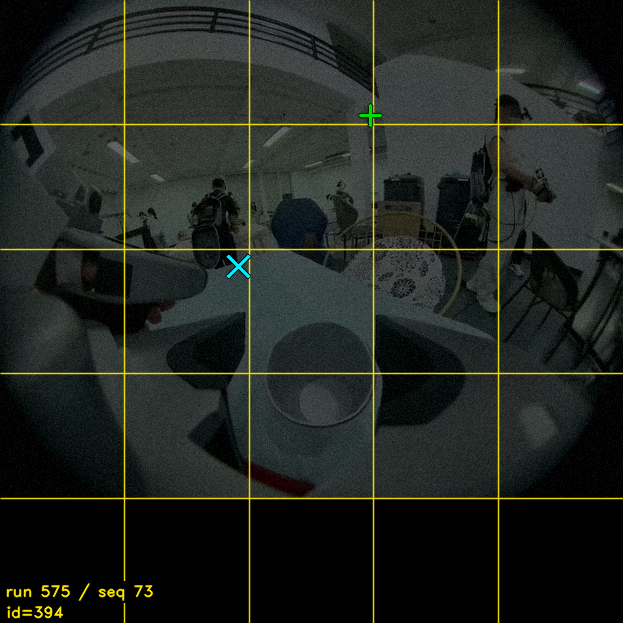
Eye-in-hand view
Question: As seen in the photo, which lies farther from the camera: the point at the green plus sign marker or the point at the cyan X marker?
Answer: point at the green plus sign marker

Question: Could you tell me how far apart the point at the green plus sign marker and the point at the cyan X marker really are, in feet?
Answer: 10.7

